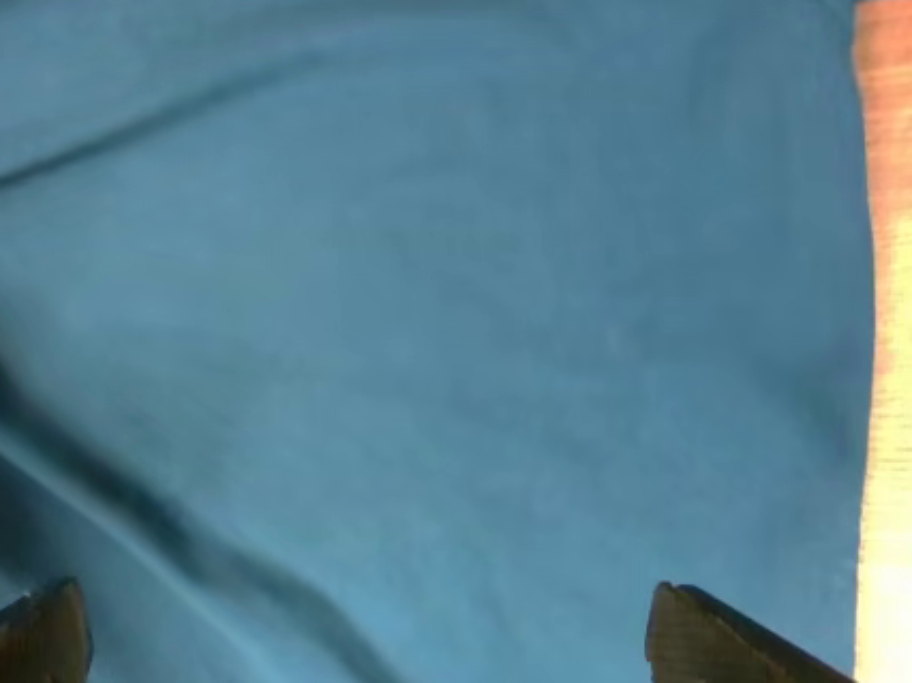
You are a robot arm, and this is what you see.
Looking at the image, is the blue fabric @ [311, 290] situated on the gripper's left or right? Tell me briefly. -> Aligning the TCP with the blue fabric @ [311, 290] requires a shift to the left.
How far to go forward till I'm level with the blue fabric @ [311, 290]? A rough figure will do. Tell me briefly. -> The axial distance from the jaws to the blue fabric @ [311, 290] is 19 cm.
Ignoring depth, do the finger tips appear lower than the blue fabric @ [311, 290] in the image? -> Yes.
